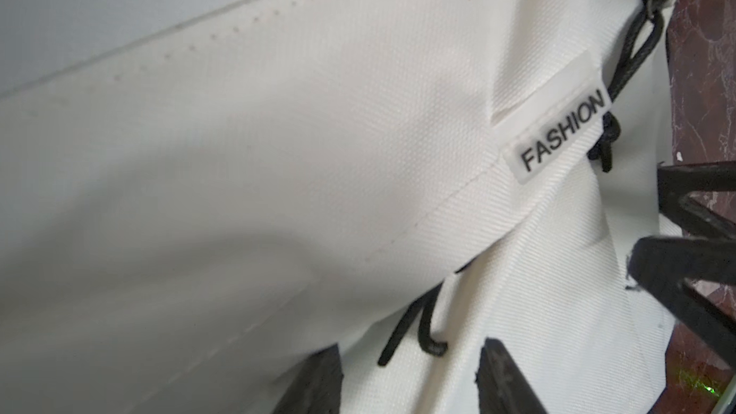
How long is a straight line from the fingertips to the FASHION label at 560,125? A rough figure will do.

78 mm

